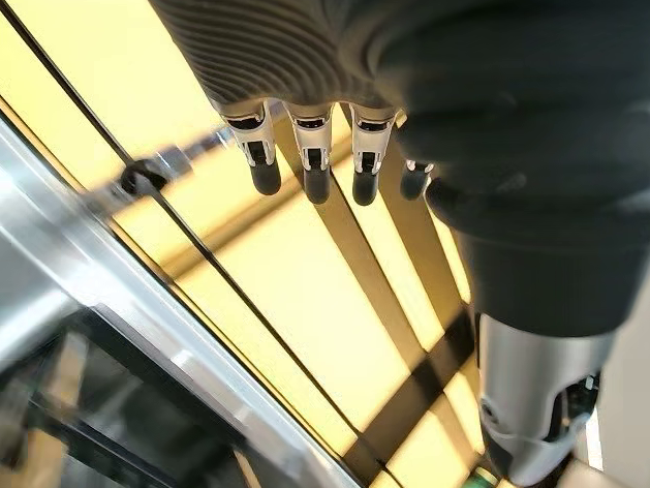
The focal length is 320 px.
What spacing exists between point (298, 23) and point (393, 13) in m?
0.024

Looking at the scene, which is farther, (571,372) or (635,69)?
(571,372)

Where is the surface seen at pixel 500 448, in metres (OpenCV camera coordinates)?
(0.044, 0.051, 0.078)

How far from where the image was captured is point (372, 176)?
0.181 meters

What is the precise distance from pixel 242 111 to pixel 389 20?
0.218ft

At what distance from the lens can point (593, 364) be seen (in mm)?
61

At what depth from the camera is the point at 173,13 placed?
0.227 ft

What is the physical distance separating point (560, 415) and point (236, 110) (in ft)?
0.370

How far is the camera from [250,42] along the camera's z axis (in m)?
0.071

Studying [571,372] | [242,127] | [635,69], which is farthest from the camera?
[242,127]

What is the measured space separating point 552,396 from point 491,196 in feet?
0.149

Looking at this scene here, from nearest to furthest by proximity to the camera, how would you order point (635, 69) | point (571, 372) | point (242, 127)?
point (635, 69) < point (571, 372) < point (242, 127)

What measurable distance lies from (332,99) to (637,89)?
0.196 feet

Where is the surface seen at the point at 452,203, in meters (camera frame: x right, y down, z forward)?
(0.024, -0.008, 0.060)

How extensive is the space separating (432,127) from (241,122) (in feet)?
0.298

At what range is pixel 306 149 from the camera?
0.163 metres

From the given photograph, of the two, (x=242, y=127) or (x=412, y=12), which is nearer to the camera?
(x=412, y=12)

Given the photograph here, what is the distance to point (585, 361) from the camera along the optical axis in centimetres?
6.0

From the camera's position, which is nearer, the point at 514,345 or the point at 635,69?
the point at 635,69

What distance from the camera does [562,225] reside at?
1.99 inches

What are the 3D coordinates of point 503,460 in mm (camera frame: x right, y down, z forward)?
(46, 55, 79)

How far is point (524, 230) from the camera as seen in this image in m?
0.053

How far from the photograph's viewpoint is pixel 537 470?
7.5 cm
